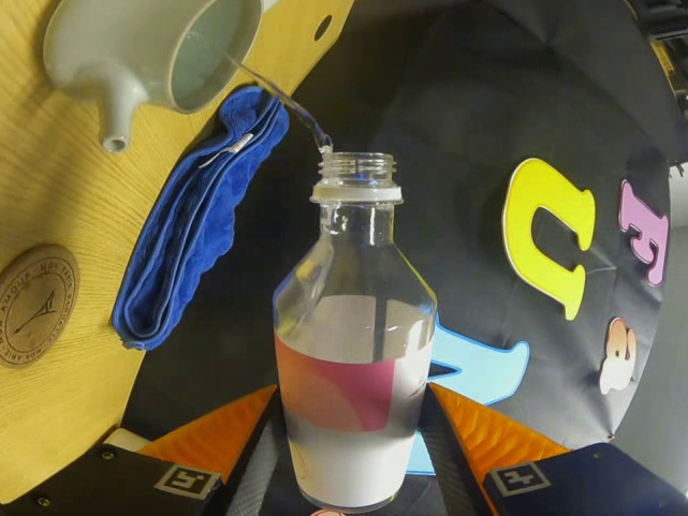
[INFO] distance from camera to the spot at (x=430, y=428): 4.5 inches
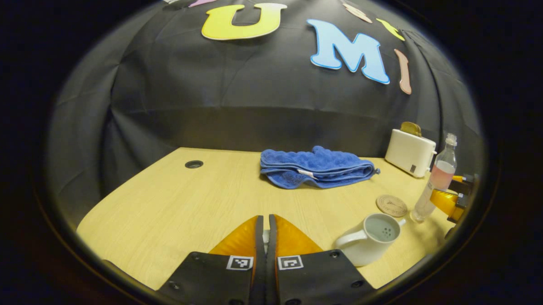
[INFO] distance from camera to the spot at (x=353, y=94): 17.9 inches
